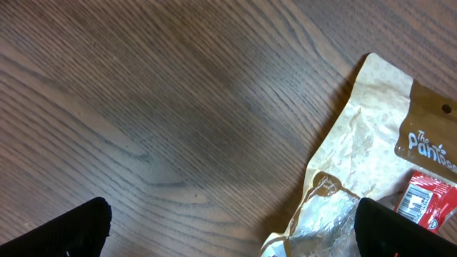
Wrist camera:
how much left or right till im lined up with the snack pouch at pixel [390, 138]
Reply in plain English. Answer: For the snack pouch at pixel [390, 138]: 119 millimetres right.
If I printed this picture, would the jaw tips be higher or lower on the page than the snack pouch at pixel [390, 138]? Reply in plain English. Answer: In the picture, the jaw tips appear lower than the snack pouch at pixel [390, 138].
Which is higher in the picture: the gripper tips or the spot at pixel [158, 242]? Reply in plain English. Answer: In the picture, the gripper tips appear higher than the spot at pixel [158, 242].
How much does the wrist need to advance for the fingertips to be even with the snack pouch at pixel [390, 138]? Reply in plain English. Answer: Something like 77 millimetres.
